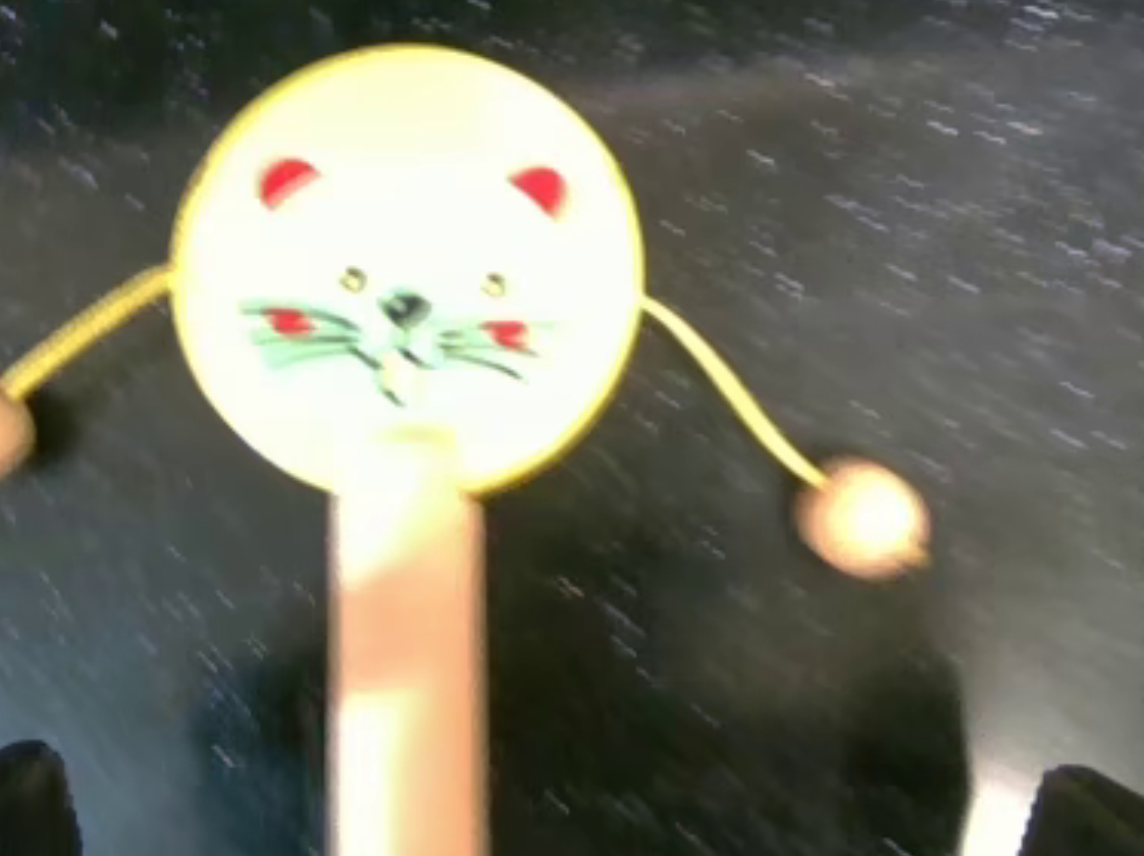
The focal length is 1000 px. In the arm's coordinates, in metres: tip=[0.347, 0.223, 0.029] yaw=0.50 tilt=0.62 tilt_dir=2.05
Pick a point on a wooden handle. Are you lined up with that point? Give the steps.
Wooden handle: at (408, 536)
Going straight down, the gripper lands at: (568, 714)
Offset right in the picture ≈ -0.017 m
Offset up in the picture ≈ 0.022 m
Picture right, in the arm's axes = (cos(yaw), sin(yaw)) = (cos(0.50), sin(0.50)) = (0.878, 0.479)
Picture up, in the arm's axes = (-sin(yaw), cos(yaw)) = (-0.479, 0.878)
Move = offset right × picture right + offset up × picture up = -0.017 × (0.878, 0.479) + 0.022 × (-0.479, 0.878) = (-0.025, 0.011) m
Goal = tip + move = (0.347, 0.223) + (-0.025, 0.011) = (0.322, 0.234) m
Length of the move = √((-0.025)² + 0.011²) = 0.027 m
Lined up (within 0.02 m)? 0.027 ≥ 0.02, so no
